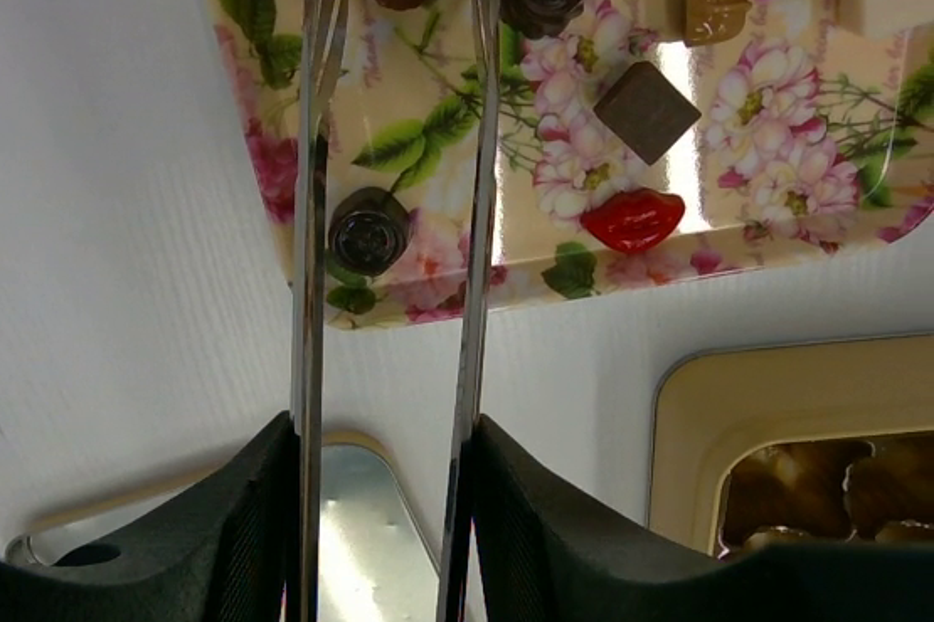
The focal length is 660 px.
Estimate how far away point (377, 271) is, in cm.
22.1
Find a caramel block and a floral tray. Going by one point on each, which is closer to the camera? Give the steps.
Caramel block: pixel (648, 113), depth ≈ 19.1 cm
Floral tray: pixel (805, 162), depth ≈ 21.4 cm
Depths: 19.1 < 21.4
Answer: caramel block
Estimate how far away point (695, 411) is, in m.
0.231
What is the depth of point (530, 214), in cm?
22.4
